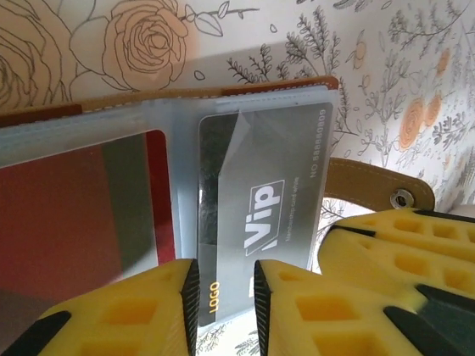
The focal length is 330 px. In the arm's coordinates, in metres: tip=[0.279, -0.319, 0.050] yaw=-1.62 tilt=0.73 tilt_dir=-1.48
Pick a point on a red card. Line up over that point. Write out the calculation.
Red card: pixel (47, 219)
Spot straight below the gripper: (183, 241)
Offset right in the picture: about -0.037 m
Offset up in the picture: about 0.024 m
Picture right, in the arm's axes = (cos(yaw), sin(yaw)) = (cos(-1.62), sin(-1.62)) = (-0.049, -0.999)
Picture up, in the arm's axes = (-sin(yaw), cos(yaw)) = (0.999, -0.049)
Move = offset right * picture right + offset up * picture up = -0.037 * (-0.049, -0.999) + 0.024 * (0.999, -0.049) = (0.026, 0.036) m
Target = tip + move = (0.279, -0.319) + (0.026, 0.036) = (0.305, -0.283) m
Length of the move = sqrt(0.026^2 + 0.036^2) = 0.044 m
Lined up before the move (within 0.02 m)? 0.044 >= 0.02, so no
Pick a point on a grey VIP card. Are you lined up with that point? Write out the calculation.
Grey VIP card: pixel (265, 195)
Spot straight below the gripper: (183, 241)
Offset right in the picture: about 0.034 m
Offset up in the picture: about 0.007 m
Picture right, in the arm's axes = (cos(yaw), sin(yaw)) = (cos(-1.62), sin(-1.62)) = (-0.049, -0.999)
Picture up, in the arm's axes = (-sin(yaw), cos(yaw)) = (0.999, -0.049)
Move = offset right * picture right + offset up * picture up = 0.034 * (-0.049, -0.999) + 0.007 * (0.999, -0.049) = (0.005, -0.034) m
Target = tip + move = (0.279, -0.319) + (0.005, -0.034) = (0.284, -0.353) m
Length of the move = sqrt(0.005^2 + (-0.034)^2) = 0.034 m
Lined up (within 0.02 m)? 0.034 >= 0.02, so no
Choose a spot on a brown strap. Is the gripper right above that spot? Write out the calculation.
Brown strap: pixel (371, 186)
Spot straight below the gripper: (183, 241)
Offset right in the picture: about 0.088 m
Offset up in the picture: about -0.003 m
Picture right, in the arm's axes = (cos(yaw), sin(yaw)) = (cos(-1.62), sin(-1.62)) = (-0.049, -0.999)
Picture up, in the arm's axes = (-sin(yaw), cos(yaw)) = (0.999, -0.049)
Move = offset right * picture right + offset up * picture up = 0.088 * (-0.049, -0.999) + (-0.003) * (0.999, -0.049) = (-0.007, -0.088) m
Target = tip + move = (0.279, -0.319) + (-0.007, -0.088) = (0.272, -0.407) m
Length of the move = sqrt((-0.007)^2 + (-0.088)^2) = 0.088 m
Lined up (within 0.02 m)? 0.088 >= 0.02, so no
